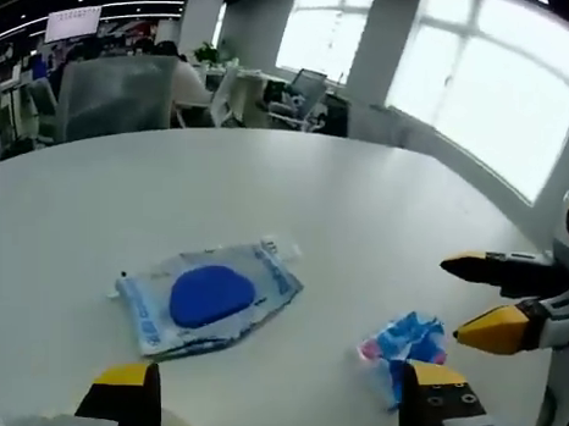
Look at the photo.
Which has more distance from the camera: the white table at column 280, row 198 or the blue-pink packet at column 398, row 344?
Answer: Farther: the white table
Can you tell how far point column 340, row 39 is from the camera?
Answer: That's 254.3 cm.
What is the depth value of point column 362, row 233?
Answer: Looks like 47.3 cm.
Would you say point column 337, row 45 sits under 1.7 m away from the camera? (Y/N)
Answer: N
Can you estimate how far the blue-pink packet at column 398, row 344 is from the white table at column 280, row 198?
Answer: Somewhere around 34.4 cm.
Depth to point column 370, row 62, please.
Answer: It's about 226.6 cm away.
